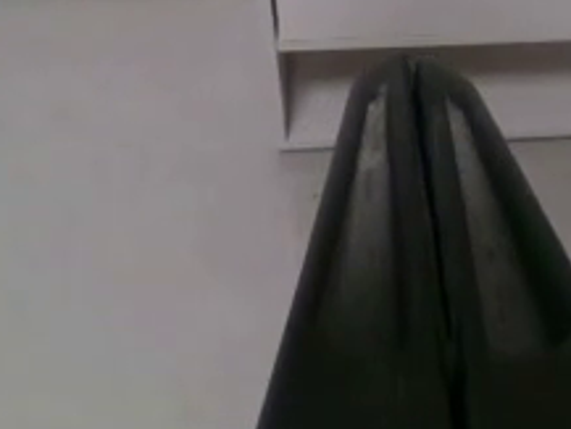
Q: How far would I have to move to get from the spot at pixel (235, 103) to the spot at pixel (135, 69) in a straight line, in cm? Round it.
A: around 11 centimetres
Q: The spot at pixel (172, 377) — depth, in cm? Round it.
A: around 69 centimetres
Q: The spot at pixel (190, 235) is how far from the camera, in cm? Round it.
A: around 75 centimetres
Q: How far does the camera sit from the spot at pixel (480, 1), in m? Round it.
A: around 0.61 metres
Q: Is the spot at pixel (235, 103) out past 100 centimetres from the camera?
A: no
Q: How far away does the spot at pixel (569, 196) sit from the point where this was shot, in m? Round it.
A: around 0.75 metres
